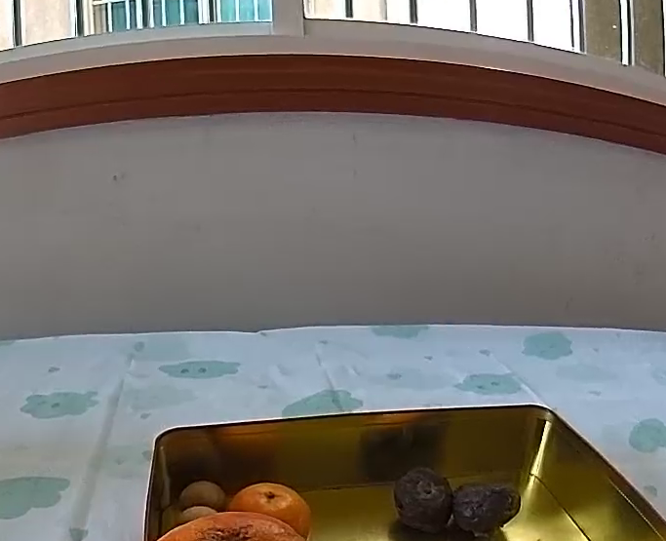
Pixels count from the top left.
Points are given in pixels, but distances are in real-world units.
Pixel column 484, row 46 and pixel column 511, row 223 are 26.0 cm apart.
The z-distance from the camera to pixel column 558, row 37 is 92.7 cm.
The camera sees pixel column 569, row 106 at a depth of 71.1 cm.
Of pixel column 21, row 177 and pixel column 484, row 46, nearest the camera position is pixel column 21, row 177.
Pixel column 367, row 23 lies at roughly 76.8 cm from the camera.
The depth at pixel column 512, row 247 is 74.7 cm.
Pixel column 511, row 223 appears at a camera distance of 74.1 cm.
